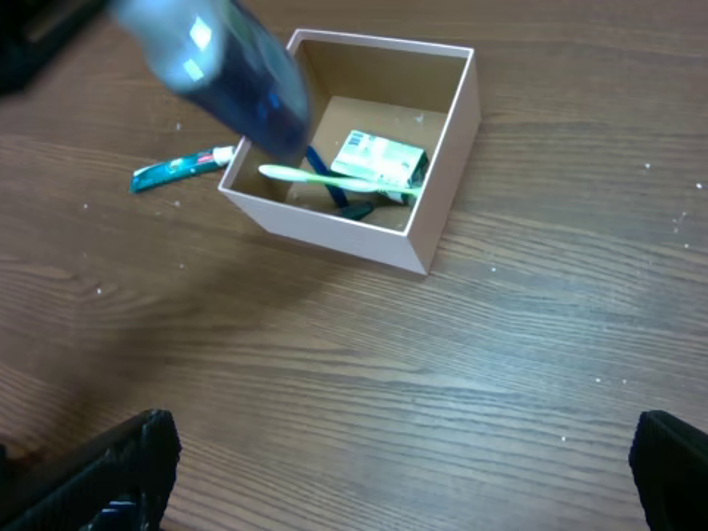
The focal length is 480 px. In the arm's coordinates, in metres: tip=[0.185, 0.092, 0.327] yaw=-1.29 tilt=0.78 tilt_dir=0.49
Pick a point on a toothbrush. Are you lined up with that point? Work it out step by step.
Toothbrush: at (350, 182)
Spot straight below the gripper: (477, 432)
Offset right in the image: about -0.112 m
Offset up in the image: about 0.234 m
Image right, in the arm's axes = (cos(yaw), sin(yaw)) = (cos(-1.29), sin(-1.29)) = (0.277, -0.961)
Image up, in the arm's axes = (-sin(yaw), cos(yaw)) = (0.961, 0.277)
Move = offset right * image right + offset up * image up = -0.112 * (0.277, -0.961) + 0.234 * (0.961, 0.277) = (0.194, 0.172) m
Goal = tip + move = (0.185, 0.092) + (0.194, 0.172) = (0.379, 0.264) m
Length of the move = sqrt(0.194^2 + 0.172^2) = 0.259 m
Lined up (within 0.02 m)? 0.259 >= 0.02, so no
